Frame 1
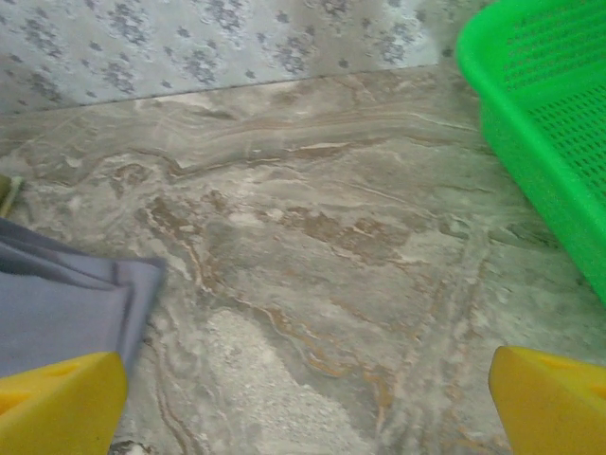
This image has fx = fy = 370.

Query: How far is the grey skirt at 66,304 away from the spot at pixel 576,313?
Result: 0.426 m.
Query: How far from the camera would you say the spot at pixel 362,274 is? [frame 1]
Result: 0.320 m.
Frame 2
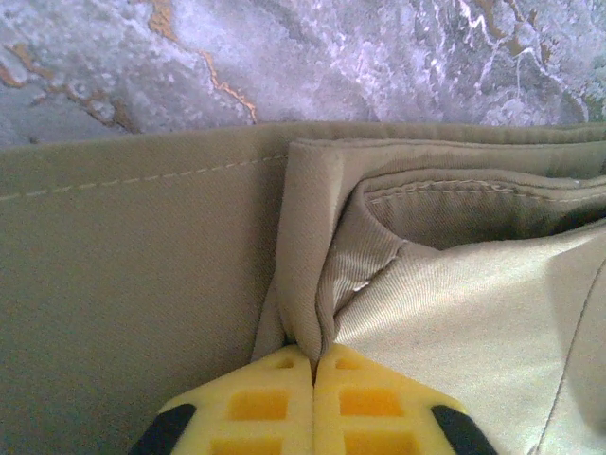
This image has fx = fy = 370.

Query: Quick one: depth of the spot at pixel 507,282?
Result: 0.109 m.
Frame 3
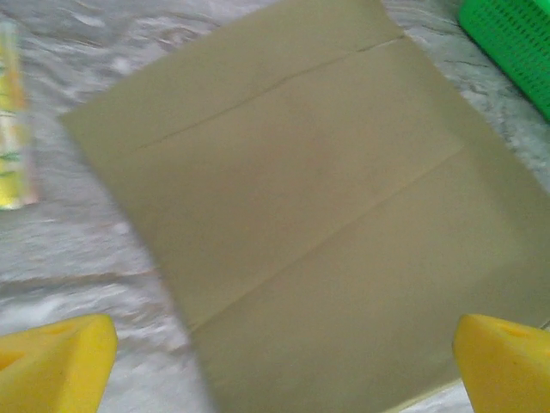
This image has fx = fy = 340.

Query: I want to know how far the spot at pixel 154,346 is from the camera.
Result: 0.238 m.
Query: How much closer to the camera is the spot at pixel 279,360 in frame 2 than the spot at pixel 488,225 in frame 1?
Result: 0.237 m.
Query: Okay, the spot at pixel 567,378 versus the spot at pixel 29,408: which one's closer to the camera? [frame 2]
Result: The spot at pixel 29,408.
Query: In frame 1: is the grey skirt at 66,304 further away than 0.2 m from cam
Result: Yep.
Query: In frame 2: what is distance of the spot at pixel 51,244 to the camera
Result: 0.066 m.
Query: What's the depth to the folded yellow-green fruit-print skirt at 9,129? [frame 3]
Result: 0.262 m.
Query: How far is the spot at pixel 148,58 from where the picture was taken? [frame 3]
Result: 0.340 m.
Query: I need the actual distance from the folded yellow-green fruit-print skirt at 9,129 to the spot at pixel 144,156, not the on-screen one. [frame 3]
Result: 0.101 m.
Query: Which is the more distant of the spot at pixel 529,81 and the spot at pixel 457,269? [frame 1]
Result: The spot at pixel 529,81.
